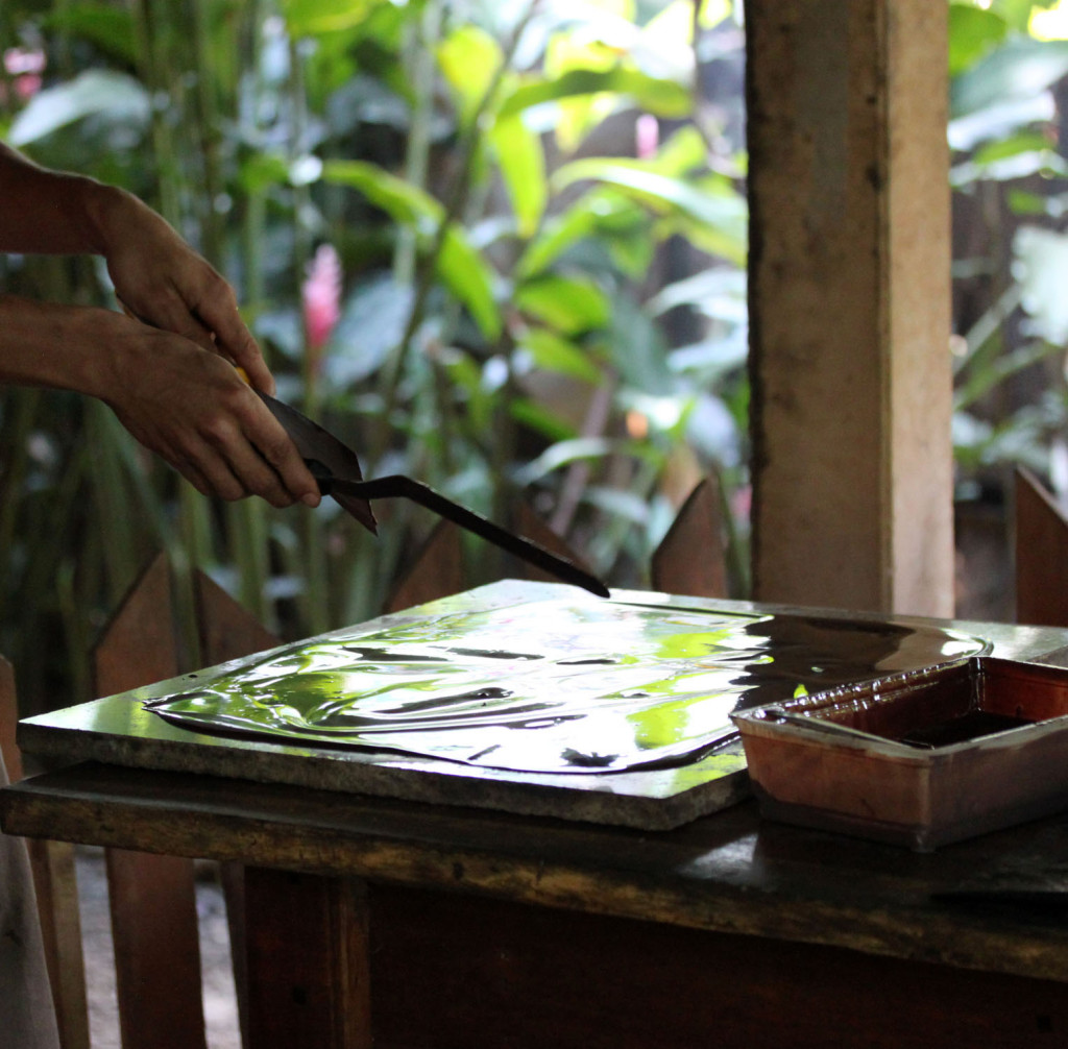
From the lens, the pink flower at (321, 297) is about 3.38 meters away.
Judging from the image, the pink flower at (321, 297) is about 0.16 meters long.
